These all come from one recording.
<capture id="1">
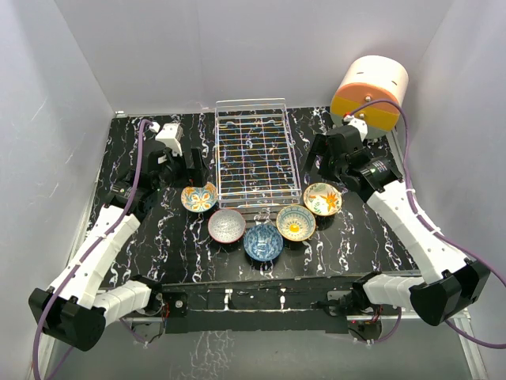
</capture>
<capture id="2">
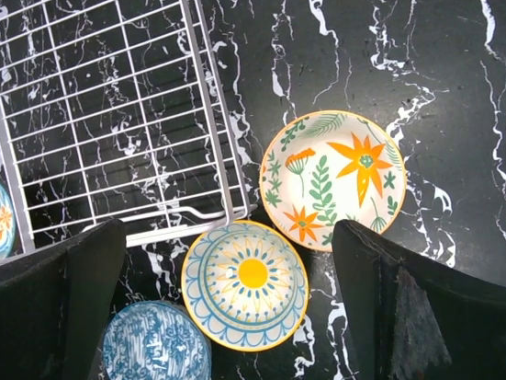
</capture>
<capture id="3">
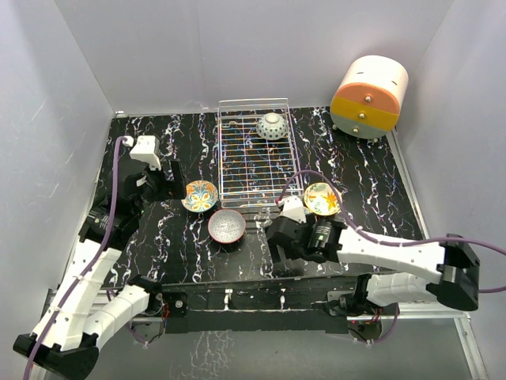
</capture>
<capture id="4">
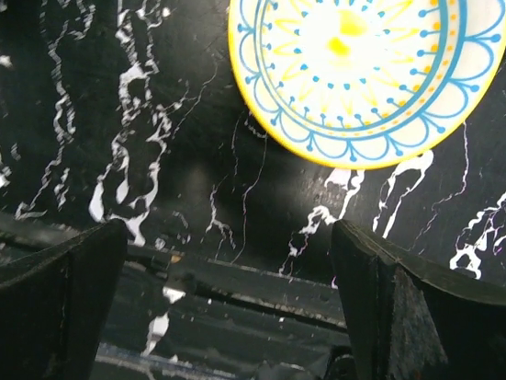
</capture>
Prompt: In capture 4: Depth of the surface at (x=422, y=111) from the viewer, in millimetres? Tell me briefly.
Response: The surface at (x=422, y=111) sits about 176 mm away.

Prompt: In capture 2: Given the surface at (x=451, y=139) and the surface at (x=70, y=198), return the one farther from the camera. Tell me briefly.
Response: The surface at (x=70, y=198) is farther.

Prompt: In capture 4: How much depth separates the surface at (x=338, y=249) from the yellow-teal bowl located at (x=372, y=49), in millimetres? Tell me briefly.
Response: The gap is 56 mm.

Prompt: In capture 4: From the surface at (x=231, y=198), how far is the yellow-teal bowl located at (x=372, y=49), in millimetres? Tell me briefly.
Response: Around 120 mm, point to point.

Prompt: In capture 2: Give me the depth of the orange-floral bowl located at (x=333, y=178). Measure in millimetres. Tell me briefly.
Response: 353 mm from the camera.

